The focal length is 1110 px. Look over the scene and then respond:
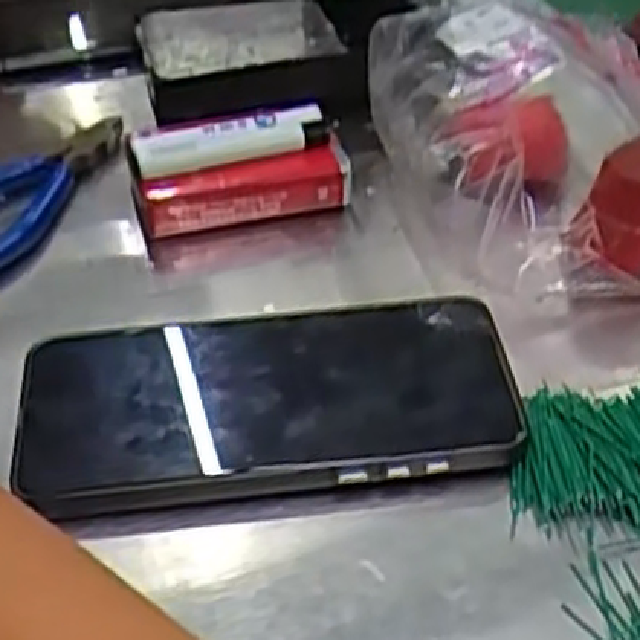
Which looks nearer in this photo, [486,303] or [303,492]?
[303,492]

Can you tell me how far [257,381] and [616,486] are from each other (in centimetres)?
12.5

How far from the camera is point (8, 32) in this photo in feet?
2.028

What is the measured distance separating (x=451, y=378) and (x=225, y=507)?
0.087 meters

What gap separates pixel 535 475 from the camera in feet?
1.146

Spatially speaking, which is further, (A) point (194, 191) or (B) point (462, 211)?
(A) point (194, 191)

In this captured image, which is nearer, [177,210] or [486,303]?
[486,303]

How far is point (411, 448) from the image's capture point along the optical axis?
351 mm

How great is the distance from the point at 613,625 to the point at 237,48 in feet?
1.193

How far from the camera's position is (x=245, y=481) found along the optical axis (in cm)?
35.0

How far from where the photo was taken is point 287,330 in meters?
0.399

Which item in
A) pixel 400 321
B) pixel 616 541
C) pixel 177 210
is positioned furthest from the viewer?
pixel 177 210

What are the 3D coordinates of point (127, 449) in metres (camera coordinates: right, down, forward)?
(-0.061, 0.041, 0.357)

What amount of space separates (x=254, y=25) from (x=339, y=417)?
0.920 ft

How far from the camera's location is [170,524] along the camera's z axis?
13.85 inches

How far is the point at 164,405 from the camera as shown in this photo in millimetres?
369

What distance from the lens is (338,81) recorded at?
54.7 cm

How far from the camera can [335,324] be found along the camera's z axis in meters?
0.403

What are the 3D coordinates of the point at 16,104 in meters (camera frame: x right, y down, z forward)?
(-0.161, -0.114, 0.606)

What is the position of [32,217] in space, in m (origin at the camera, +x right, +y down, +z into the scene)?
(-0.119, -0.042, 0.473)

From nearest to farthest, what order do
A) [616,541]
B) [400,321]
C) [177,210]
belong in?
[616,541], [400,321], [177,210]

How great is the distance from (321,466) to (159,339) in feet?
0.275

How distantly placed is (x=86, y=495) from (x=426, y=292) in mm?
144
